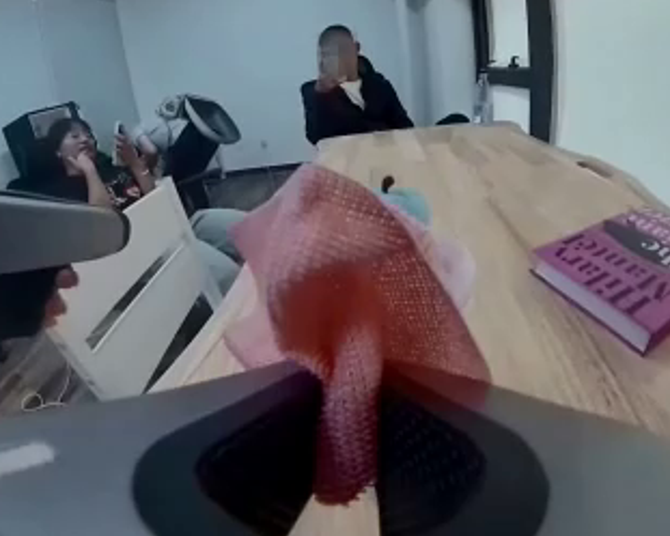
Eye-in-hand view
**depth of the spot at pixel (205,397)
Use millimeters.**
76 millimeters

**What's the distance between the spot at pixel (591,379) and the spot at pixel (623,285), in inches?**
4.3 inches

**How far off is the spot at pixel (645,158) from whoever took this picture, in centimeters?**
73.0 centimeters

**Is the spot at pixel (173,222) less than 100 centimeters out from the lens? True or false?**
True

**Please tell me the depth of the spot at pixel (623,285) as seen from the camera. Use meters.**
0.258 meters

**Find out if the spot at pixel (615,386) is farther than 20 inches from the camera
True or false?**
False

